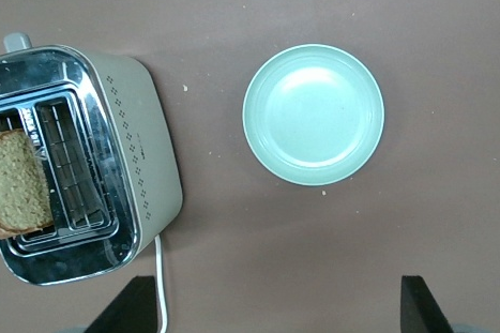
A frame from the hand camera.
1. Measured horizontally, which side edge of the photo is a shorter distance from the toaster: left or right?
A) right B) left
B
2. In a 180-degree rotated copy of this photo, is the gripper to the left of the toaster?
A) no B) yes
B
